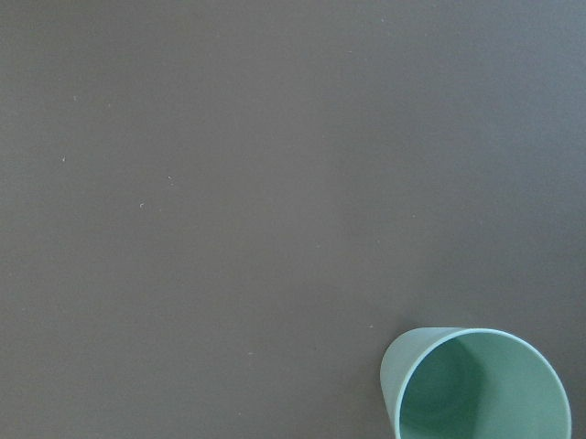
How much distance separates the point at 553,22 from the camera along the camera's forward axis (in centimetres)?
28.8

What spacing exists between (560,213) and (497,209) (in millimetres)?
41

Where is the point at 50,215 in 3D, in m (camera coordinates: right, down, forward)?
(-0.155, -0.004, 0.272)

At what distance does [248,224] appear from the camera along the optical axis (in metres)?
0.271

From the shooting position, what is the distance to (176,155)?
0.277m

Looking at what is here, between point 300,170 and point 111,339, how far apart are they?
6.24 inches

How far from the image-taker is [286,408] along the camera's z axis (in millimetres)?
258

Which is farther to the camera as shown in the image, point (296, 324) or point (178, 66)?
point (178, 66)

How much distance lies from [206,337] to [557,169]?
249 mm

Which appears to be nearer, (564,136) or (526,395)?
(526,395)

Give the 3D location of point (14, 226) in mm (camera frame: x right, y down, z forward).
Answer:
(-178, 3, 271)

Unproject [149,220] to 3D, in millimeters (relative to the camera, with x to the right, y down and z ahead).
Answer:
(-92, -1, 272)

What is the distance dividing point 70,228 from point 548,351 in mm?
308

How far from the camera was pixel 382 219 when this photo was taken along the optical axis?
0.271 metres

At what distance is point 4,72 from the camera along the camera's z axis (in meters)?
0.284

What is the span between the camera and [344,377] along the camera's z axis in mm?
260

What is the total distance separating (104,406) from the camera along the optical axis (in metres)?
0.258

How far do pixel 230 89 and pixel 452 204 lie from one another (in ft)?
0.536

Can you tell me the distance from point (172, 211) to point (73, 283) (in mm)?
76

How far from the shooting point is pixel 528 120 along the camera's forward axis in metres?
0.280

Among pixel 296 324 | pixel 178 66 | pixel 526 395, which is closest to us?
pixel 526 395

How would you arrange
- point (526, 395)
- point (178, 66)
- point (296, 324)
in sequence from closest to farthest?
1. point (526, 395)
2. point (296, 324)
3. point (178, 66)
